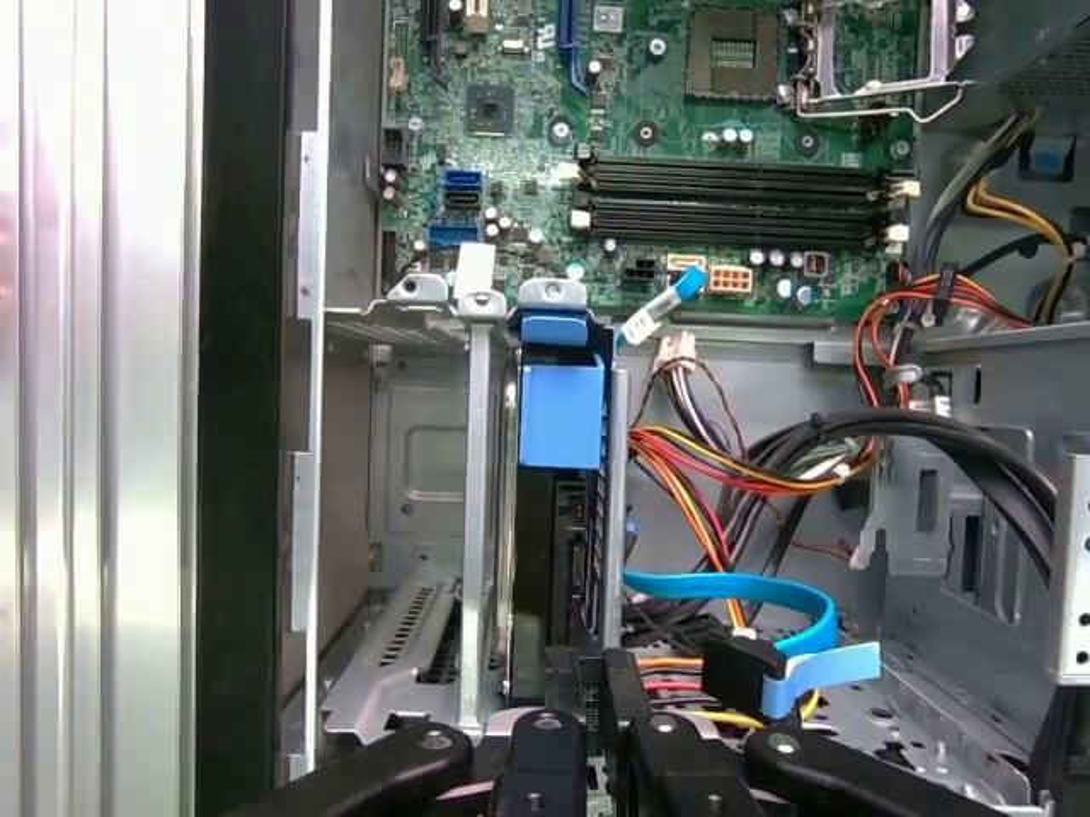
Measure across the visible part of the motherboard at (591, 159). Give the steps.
Actual size ≈ 24.9 cm
Edge pixels: (382, 159), (912, 159)
Apparent size = 912 − 382 = 530 px
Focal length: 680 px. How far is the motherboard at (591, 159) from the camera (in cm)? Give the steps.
Distance = focal length × actual size / apparent size = 680 × 24.9 / 530 = 31.9 cm
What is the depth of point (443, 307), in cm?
18.3
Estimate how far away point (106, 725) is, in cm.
34.3
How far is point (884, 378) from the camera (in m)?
0.307
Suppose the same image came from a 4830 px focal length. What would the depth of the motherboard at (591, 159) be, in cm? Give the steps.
Distance = focal length × actual size / apparent size = 4830 × 24.9 / 530 = 226.9 cm
